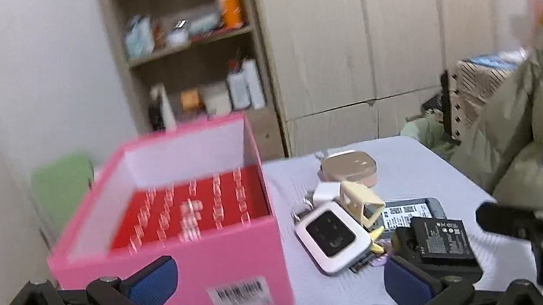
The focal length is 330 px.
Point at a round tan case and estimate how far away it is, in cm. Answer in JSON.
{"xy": [349, 167], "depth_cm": 46.3}
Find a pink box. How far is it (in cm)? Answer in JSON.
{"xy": [227, 257], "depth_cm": 26.0}
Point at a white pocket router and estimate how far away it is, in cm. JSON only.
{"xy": [331, 238], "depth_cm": 34.9}
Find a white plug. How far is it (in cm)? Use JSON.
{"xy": [325, 190], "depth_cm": 43.4}
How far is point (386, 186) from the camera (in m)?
0.450
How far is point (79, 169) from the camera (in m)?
1.399
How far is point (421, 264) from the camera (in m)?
0.272
